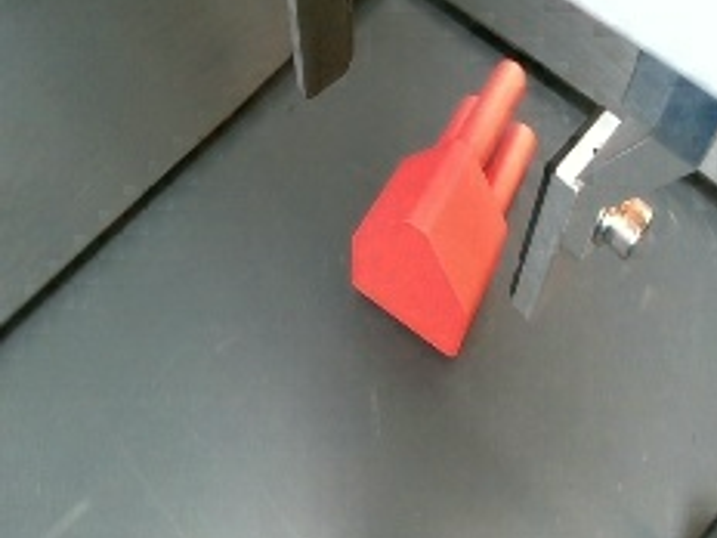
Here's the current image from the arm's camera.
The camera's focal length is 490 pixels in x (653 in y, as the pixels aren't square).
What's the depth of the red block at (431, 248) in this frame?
0.175 m.
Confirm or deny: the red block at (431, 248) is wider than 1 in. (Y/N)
Y.
